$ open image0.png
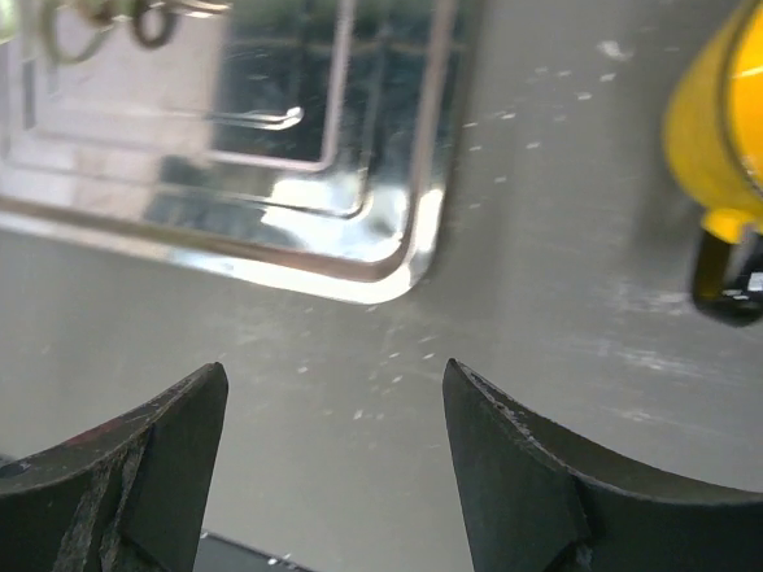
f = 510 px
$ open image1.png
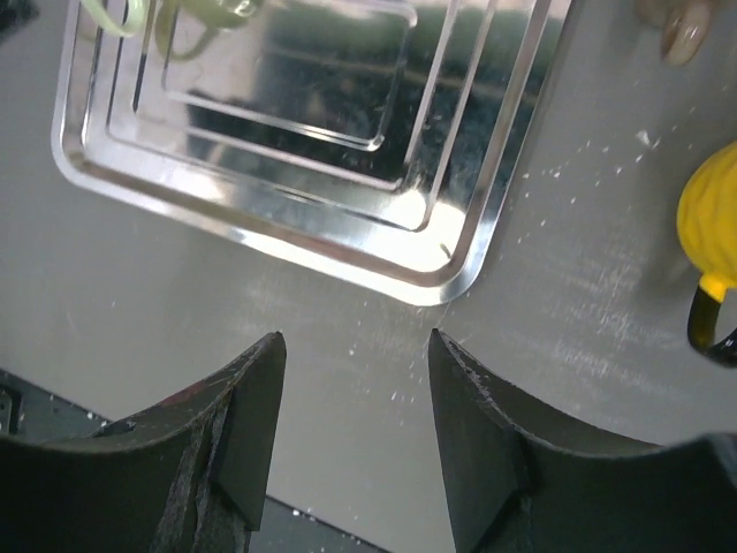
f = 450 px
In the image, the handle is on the right.
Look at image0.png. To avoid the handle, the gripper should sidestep left.
